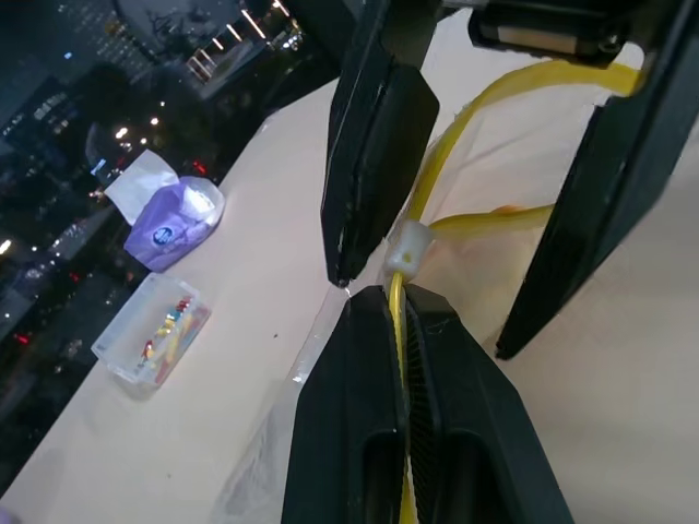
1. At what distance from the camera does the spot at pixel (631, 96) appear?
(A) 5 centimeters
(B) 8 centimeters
B
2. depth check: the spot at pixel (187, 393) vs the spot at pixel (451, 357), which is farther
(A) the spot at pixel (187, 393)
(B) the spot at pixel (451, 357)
A
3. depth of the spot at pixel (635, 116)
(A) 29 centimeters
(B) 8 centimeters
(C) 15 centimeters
B
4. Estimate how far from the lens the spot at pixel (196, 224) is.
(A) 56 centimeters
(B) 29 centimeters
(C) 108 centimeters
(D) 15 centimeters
A
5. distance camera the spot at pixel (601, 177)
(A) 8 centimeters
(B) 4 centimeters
A
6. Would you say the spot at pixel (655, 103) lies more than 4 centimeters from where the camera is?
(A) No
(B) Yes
B
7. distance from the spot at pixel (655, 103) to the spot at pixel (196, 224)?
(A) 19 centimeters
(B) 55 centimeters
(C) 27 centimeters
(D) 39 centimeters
B
